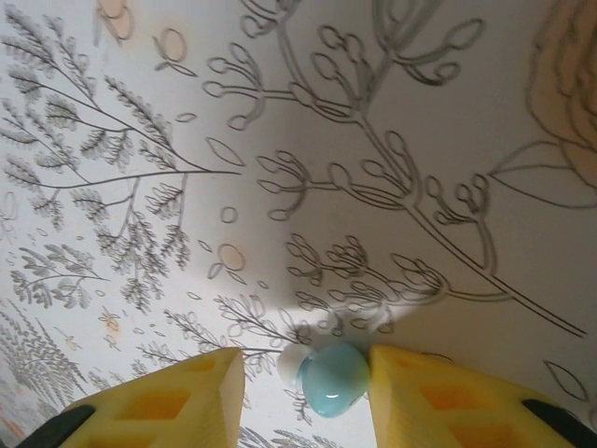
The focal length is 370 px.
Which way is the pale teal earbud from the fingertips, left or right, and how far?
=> 0.6 centimeters right
